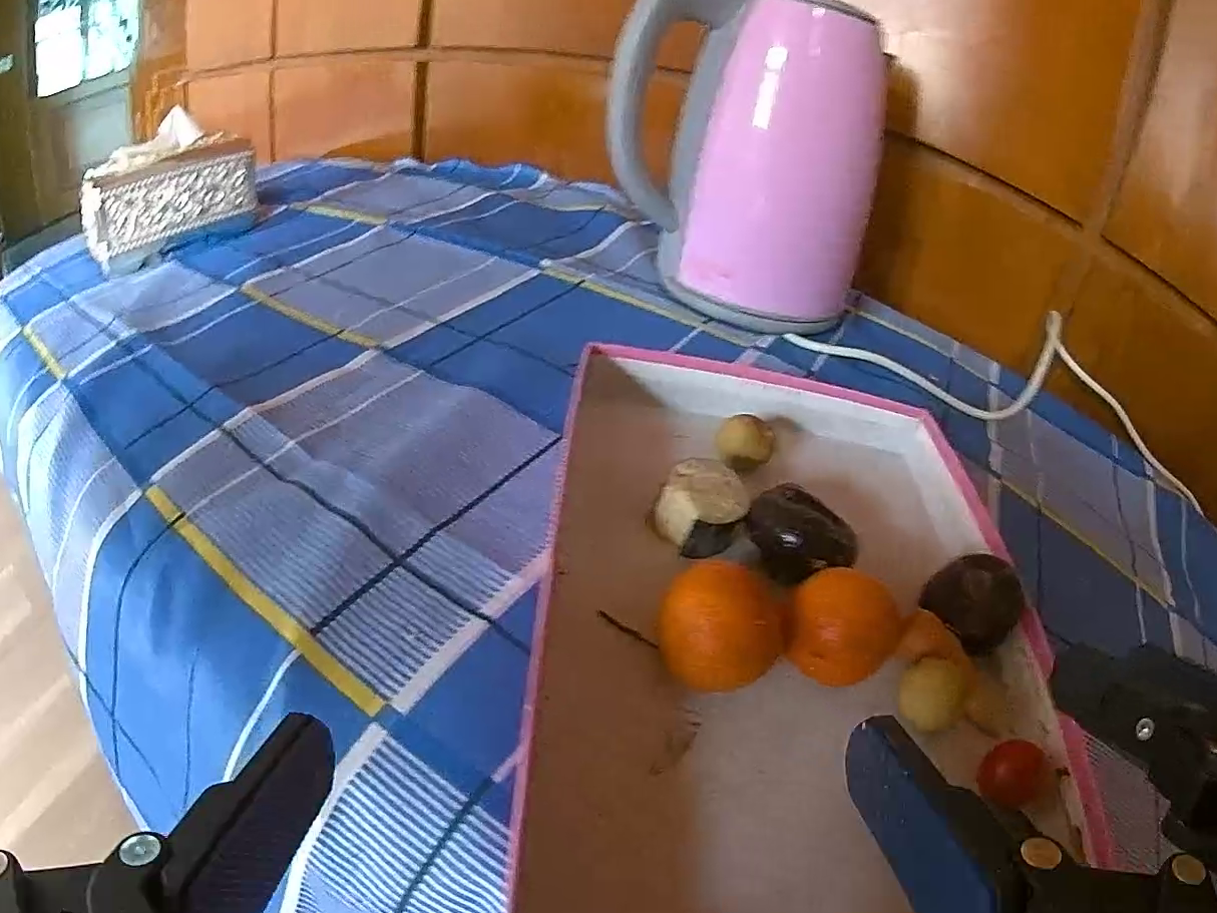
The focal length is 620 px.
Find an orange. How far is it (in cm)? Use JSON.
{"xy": [719, 608], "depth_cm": 17.2}
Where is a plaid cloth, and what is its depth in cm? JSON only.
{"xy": [279, 455], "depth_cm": 24.9}
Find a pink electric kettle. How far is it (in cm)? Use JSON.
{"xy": [763, 205], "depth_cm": 33.6}
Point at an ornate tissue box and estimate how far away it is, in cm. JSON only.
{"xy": [155, 192], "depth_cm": 38.0}
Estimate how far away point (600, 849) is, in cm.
15.2
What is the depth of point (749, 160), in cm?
32.1
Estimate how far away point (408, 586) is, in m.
0.21
